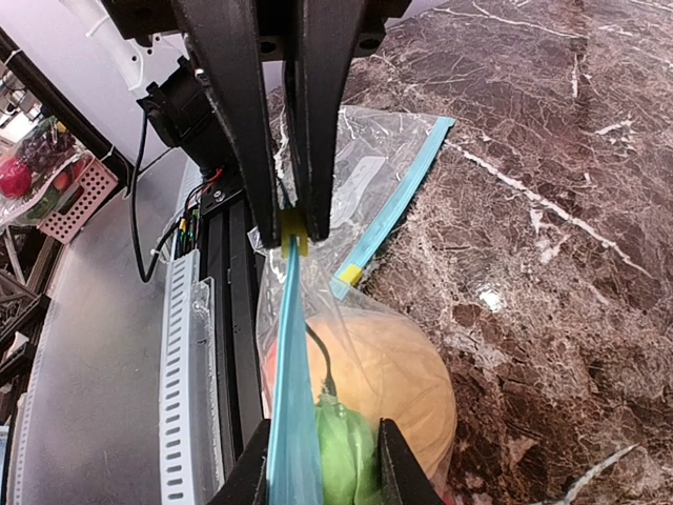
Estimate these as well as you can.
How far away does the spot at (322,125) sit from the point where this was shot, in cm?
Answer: About 8.1 centimeters
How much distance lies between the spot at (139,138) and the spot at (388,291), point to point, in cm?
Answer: About 60.6 centimeters
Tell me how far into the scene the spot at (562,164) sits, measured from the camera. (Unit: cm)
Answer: About 22.3 centimeters
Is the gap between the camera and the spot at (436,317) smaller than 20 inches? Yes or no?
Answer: Yes
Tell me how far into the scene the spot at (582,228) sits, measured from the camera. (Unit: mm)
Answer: About 191 millimeters
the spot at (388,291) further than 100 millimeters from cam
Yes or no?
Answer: Yes
